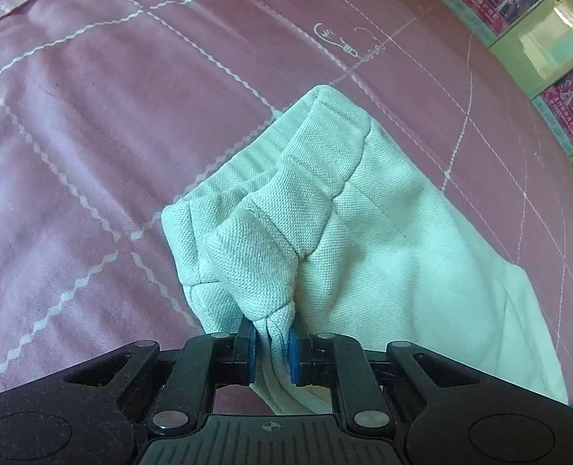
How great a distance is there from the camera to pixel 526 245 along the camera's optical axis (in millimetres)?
382

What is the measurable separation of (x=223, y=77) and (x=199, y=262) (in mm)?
153

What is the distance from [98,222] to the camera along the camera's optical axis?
0.482ft

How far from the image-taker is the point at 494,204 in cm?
37.0

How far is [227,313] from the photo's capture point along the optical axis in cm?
14.0

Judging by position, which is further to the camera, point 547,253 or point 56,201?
point 547,253

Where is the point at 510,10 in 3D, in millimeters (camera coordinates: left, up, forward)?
(-1067, 1046, 1113)

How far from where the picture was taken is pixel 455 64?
50.7 cm

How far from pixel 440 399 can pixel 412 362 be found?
0.067 feet

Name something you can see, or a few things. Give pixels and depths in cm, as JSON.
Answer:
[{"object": "bed", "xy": [65, 128], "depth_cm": 15.7}]

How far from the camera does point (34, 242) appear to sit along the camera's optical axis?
0.13 metres

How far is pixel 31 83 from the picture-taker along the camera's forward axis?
155 mm

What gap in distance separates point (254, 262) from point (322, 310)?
0.152 ft

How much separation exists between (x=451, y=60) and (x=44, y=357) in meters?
0.65

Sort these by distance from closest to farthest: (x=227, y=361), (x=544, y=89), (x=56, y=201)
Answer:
(x=227, y=361)
(x=56, y=201)
(x=544, y=89)

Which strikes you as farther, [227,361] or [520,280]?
[520,280]

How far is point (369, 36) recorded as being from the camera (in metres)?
0.39

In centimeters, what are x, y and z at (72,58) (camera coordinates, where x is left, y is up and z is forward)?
(14.0, 11.7, 17.6)
